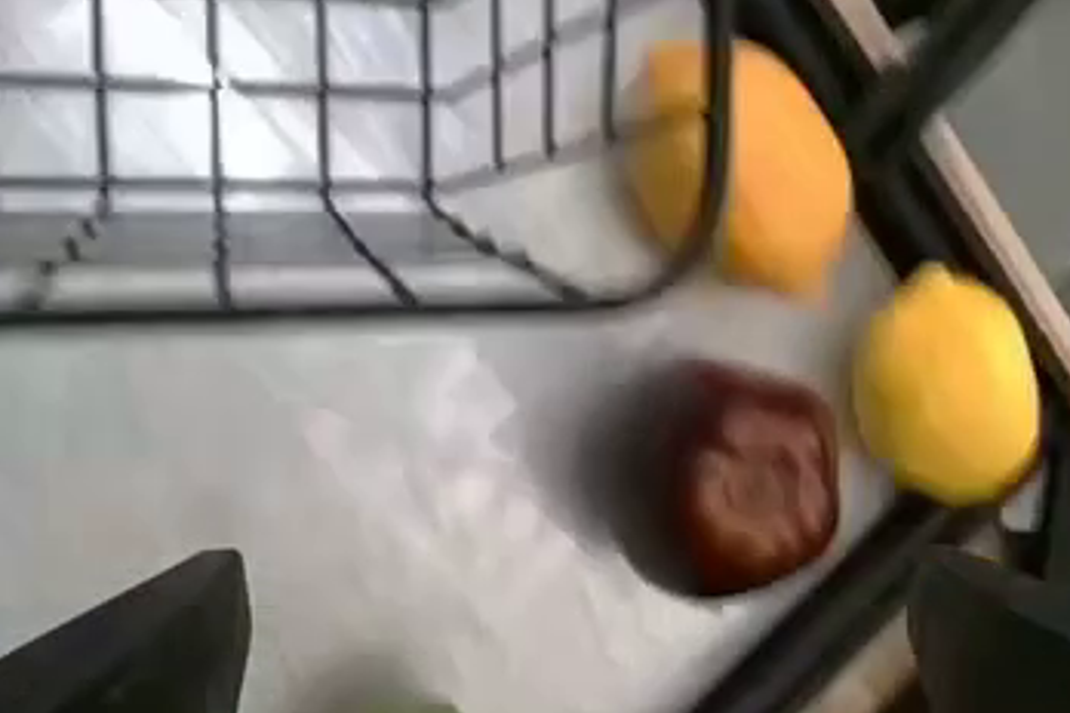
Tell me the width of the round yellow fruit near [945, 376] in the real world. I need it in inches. 2.0 in
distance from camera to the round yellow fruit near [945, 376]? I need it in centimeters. 28.0 cm
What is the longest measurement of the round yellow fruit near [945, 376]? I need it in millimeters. 71 mm
